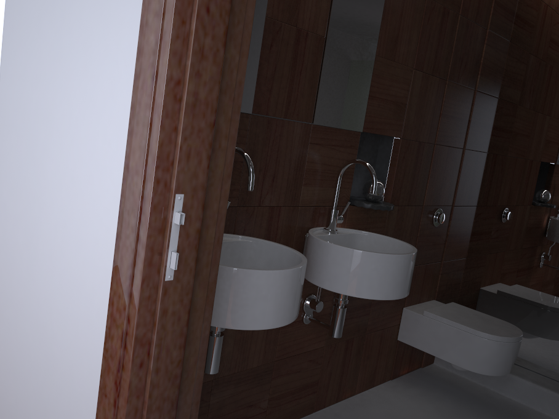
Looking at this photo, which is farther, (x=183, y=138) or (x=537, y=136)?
(x=537, y=136)

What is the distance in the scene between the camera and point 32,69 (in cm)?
123

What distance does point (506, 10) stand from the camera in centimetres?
295

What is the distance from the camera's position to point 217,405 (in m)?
2.01

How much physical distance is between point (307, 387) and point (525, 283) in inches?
56.8

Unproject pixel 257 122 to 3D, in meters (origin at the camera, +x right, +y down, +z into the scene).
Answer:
(-0.08, -0.30, 1.85)

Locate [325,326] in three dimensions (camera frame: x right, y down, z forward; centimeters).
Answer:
(19, 47, 220)

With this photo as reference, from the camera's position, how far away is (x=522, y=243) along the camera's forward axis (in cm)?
304

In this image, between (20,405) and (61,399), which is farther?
(20,405)

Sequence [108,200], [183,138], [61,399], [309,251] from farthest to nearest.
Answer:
[309,251], [61,399], [108,200], [183,138]

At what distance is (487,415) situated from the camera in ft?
8.88

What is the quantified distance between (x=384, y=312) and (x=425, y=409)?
50 cm

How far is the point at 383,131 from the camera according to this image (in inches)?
94.3

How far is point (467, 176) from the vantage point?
9.99ft

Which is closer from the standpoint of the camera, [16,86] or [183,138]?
[183,138]

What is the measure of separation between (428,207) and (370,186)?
23.2 inches

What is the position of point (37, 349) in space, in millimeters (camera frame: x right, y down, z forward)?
(-530, 308, 1207)

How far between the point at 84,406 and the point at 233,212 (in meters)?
0.91

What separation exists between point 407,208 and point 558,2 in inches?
55.8

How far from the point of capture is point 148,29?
2.64ft

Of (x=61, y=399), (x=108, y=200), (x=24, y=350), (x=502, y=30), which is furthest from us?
(x=502, y=30)

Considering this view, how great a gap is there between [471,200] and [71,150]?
2.56 m

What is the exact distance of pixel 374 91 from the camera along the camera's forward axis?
89.8 inches
